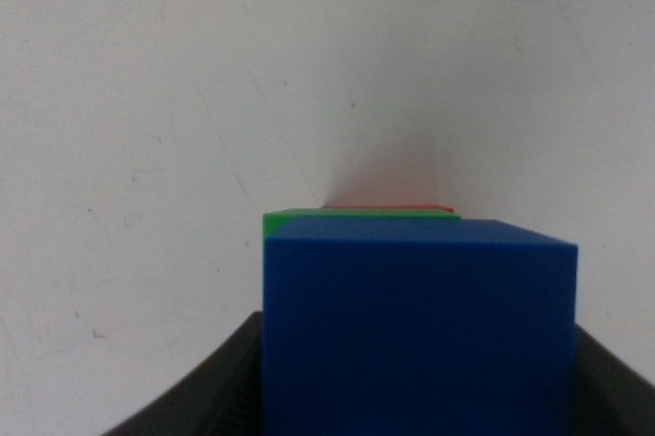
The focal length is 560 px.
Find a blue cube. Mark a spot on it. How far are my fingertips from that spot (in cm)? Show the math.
Where the fingertips would meet: pixel (397, 366), depth ≈ 11.9 cm
Blue cube: pixel (422, 323), depth ≈ 10.0 cm
Forward = object depth - fingertip depth = 10.0 - 11.9 = -1.9 cm
Right of the fingertips ≈ 0.3 cm
Down from the fingertips ≈ -1.3 cm
Total distance = sqrt(forward^2 + right^2 + down^2) = sqrt((-1.9)^2 + 0.3^2 + (-1.3)^2) = 2.3 cm
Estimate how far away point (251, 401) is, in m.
0.099
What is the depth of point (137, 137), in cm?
23.3
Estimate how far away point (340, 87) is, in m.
0.237
